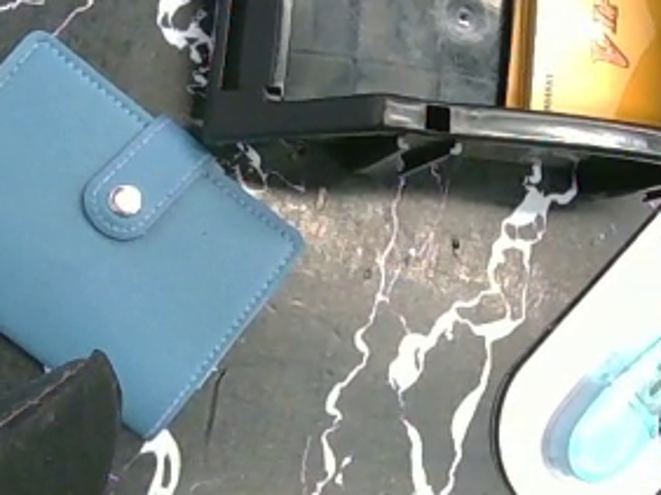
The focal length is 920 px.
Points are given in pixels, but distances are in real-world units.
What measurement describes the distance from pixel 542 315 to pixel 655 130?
9.5 cm

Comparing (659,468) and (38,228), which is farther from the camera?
(659,468)

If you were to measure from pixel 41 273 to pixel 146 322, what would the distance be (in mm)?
34

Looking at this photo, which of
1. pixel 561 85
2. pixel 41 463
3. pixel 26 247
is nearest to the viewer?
pixel 41 463

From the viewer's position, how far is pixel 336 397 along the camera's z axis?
0.312 metres

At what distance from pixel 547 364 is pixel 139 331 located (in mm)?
145

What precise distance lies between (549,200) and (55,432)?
24.4 cm

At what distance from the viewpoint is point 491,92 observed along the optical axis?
0.331 meters

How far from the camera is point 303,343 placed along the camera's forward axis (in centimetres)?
31.0

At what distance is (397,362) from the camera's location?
31.7cm

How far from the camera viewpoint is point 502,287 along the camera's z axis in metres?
0.328

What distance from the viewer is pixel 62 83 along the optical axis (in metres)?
0.278

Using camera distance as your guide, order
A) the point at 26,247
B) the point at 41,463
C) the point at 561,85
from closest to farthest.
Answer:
the point at 41,463, the point at 26,247, the point at 561,85

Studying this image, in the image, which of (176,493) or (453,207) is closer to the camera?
(176,493)

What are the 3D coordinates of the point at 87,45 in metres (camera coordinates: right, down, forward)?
(-0.077, -0.064, 0.301)

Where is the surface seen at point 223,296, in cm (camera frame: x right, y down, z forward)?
(-3.2, 1.5, 28.6)

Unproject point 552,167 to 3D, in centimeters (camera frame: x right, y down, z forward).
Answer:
(8.2, -2.9, 33.6)

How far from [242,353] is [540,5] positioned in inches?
6.20

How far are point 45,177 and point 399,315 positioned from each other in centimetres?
12.4

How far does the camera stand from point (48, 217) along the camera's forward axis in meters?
0.276

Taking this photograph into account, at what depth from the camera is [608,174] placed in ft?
1.007

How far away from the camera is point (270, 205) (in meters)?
0.311

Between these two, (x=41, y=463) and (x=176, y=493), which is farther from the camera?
(x=176, y=493)
